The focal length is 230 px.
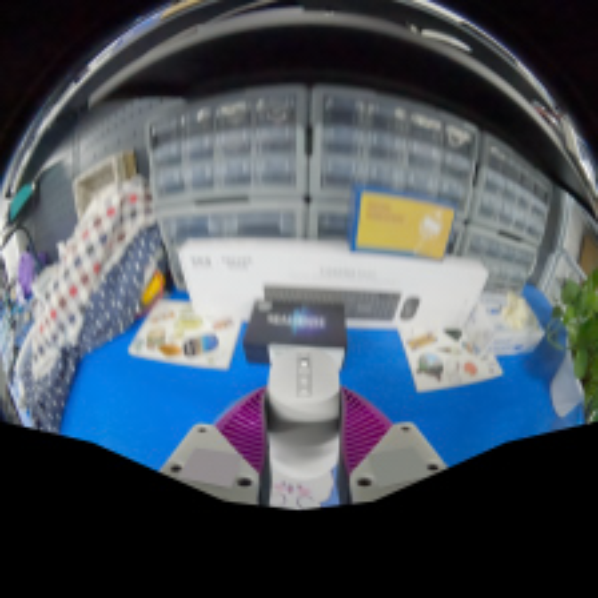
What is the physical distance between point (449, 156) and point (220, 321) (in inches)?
19.30

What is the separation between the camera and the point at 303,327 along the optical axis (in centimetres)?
33.1

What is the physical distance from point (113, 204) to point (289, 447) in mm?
499

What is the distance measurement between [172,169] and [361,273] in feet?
1.19

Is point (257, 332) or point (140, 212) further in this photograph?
point (140, 212)

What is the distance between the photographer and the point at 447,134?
9.13 inches

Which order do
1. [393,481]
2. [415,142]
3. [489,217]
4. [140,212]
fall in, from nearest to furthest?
1. [393,481]
2. [415,142]
3. [489,217]
4. [140,212]

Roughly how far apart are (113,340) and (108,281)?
12.2 cm

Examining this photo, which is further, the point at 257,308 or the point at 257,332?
the point at 257,308

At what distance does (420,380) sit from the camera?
307 millimetres

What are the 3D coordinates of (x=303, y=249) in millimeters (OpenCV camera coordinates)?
(5, -70, 332)

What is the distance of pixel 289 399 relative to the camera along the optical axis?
0.12 meters

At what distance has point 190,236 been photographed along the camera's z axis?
38.7 centimetres

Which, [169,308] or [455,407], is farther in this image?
[169,308]

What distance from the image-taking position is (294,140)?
281 mm

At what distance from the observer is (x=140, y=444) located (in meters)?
0.21

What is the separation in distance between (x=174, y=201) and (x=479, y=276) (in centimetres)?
55.1

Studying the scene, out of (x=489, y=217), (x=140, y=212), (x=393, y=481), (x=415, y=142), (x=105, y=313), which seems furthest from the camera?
(x=140, y=212)

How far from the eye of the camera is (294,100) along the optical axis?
237 millimetres

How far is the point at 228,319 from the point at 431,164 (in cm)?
43.8

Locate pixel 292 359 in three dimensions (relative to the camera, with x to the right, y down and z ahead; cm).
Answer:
(-0.5, 3.9, 14.8)

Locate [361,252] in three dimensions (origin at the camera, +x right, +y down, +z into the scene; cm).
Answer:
(8.7, -6.5, 31.7)

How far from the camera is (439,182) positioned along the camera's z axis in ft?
0.95
